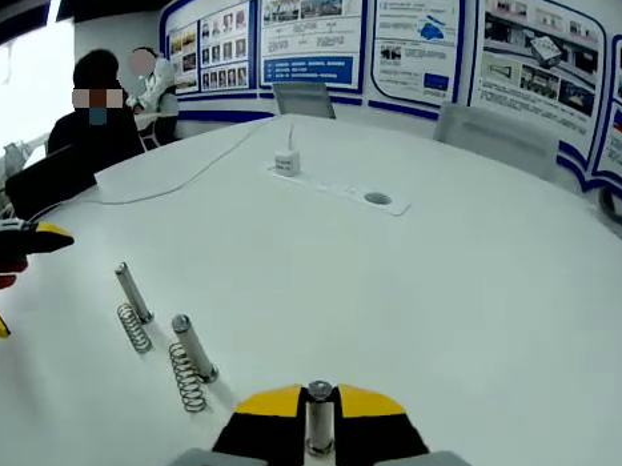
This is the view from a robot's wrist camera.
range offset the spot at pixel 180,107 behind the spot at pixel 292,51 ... 61.6 in
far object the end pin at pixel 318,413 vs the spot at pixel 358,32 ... The spot at pixel 358,32
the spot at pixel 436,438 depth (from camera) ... 4.9 in
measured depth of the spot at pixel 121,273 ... 6.9 in
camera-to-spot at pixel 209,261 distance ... 10.9 in
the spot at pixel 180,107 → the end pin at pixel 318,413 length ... 185.9 in
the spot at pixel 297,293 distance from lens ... 9.4 in
